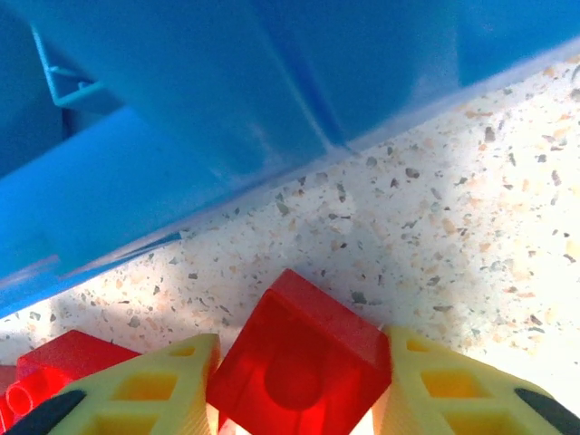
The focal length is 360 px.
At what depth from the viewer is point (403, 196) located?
0.088 meters

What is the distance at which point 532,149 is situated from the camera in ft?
0.262

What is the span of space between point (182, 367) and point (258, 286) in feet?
0.110

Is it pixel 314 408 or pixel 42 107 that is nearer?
pixel 314 408

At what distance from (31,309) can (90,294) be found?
0.027 m

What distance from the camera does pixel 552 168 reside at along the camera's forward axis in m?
0.080

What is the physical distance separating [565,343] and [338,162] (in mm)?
69

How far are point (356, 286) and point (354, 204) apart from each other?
0.86 inches

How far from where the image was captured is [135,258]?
0.358 ft

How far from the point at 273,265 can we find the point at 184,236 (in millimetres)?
28

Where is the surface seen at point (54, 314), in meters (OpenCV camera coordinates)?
(-0.081, 0.032, 0.120)

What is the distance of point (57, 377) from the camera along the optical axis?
0.337 ft

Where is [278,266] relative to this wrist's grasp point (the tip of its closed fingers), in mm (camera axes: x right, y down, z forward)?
(-5, -22, 6)

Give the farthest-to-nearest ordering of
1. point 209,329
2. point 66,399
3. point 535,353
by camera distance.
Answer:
point 209,329 > point 535,353 > point 66,399

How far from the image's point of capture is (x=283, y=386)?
78 mm

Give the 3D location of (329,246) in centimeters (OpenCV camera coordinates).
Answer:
(1.0, 0.7, 9.4)

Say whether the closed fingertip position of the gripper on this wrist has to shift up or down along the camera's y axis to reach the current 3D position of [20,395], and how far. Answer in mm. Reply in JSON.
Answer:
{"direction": "down", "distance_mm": 17}

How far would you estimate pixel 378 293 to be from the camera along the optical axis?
0.305 feet

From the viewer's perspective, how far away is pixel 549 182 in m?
0.080

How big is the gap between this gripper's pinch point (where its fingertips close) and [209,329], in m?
0.029

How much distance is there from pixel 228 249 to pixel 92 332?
0.192 feet

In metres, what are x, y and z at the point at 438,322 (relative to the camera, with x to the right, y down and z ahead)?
(0.038, 0.026, 0.090)

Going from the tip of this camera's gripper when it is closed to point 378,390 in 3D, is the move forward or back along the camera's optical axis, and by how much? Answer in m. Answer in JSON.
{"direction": "back", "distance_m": 0.019}

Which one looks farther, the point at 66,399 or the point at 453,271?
the point at 453,271

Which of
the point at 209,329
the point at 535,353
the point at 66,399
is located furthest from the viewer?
the point at 209,329

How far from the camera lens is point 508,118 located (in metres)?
0.080

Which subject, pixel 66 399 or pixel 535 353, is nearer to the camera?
pixel 66 399
